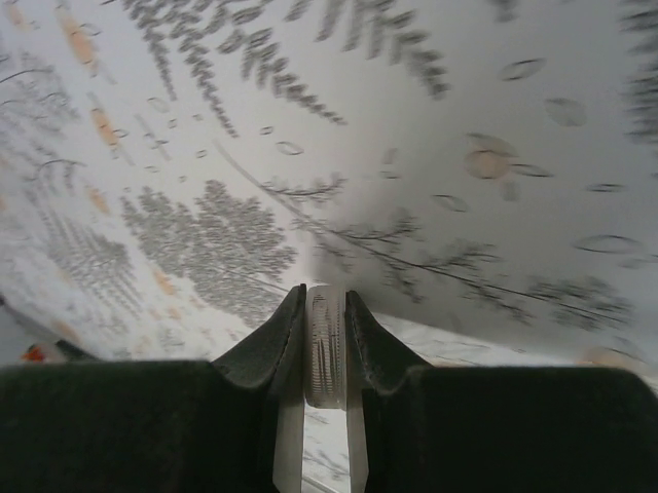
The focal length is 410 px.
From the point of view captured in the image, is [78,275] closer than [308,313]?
No

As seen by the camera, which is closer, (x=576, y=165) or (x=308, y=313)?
(x=576, y=165)

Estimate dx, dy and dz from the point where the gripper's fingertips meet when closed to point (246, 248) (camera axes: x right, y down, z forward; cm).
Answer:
(-3.4, -1.8, 2.0)

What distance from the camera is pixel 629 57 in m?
0.07

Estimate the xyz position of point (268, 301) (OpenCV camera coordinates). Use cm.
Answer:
(-2.8, 2.6, 18.4)

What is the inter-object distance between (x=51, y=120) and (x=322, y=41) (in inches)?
6.76

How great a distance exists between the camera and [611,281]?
93 millimetres

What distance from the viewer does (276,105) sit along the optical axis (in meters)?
0.12

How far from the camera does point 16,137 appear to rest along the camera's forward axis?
0.774 ft

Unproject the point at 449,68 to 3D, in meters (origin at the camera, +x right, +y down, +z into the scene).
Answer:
(0.026, -0.038, 0.087)

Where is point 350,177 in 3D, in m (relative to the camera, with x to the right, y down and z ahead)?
(0.006, -0.020, 0.118)

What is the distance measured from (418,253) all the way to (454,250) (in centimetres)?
1.1

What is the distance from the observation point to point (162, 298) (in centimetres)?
25.3

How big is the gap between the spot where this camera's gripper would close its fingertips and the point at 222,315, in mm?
92

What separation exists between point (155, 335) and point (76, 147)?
155 mm

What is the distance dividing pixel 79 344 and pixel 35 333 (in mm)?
212

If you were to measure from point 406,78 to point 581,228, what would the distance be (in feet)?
0.17

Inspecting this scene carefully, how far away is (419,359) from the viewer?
0.08m

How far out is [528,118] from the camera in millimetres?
84

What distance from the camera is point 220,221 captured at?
0.553 feet

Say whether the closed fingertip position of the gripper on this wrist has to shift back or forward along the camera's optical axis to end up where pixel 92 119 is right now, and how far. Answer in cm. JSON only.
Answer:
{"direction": "forward", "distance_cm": 3.0}

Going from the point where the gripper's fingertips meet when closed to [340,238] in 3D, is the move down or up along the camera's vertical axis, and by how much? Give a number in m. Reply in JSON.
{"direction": "up", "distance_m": 0.021}

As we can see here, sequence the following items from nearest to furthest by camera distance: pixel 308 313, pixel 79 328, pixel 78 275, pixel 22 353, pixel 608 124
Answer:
pixel 608 124
pixel 308 313
pixel 78 275
pixel 79 328
pixel 22 353

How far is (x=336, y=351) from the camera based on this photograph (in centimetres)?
12.4

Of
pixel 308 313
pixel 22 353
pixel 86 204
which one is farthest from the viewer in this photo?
pixel 22 353
